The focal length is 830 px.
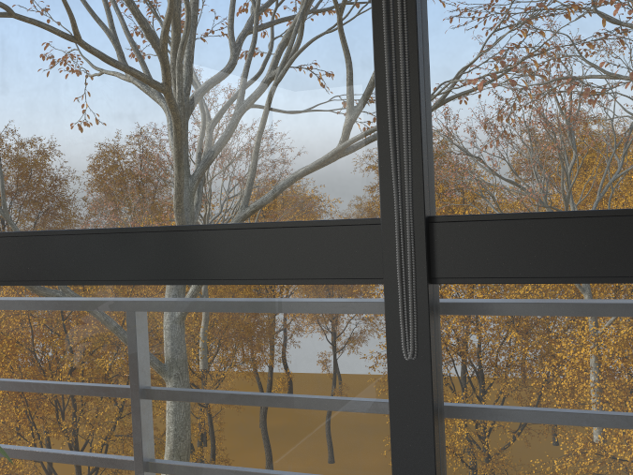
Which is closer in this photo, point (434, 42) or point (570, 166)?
point (434, 42)

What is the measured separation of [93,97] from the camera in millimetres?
3372

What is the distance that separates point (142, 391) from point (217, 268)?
3.93m

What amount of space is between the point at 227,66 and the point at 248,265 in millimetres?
13543

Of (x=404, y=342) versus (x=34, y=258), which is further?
(x=34, y=258)

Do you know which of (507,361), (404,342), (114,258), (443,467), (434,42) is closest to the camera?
(404,342)

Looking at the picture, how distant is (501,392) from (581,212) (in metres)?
51.2

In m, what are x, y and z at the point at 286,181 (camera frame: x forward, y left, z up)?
(13.21, 0.49, 0.89)

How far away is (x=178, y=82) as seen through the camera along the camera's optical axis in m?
13.4

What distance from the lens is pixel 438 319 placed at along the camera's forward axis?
4.50 metres

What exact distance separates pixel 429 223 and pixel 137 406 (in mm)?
4039

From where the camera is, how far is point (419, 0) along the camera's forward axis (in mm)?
1136

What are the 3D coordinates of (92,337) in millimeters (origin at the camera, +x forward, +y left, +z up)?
(32023, 8783, -3933)

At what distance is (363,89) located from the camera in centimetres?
310

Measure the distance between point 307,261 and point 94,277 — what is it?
0.38 meters

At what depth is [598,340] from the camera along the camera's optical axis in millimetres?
31179

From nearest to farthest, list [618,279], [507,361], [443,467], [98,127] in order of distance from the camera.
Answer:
[618,279], [98,127], [443,467], [507,361]

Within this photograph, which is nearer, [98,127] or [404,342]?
[404,342]

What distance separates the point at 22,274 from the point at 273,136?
6.19 ft

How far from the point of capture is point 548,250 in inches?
43.5

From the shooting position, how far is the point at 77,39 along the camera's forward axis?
11.8m

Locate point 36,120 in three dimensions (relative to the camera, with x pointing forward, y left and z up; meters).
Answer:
(3.43, 1.19, 0.50)

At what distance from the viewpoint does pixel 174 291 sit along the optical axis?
13.4 meters
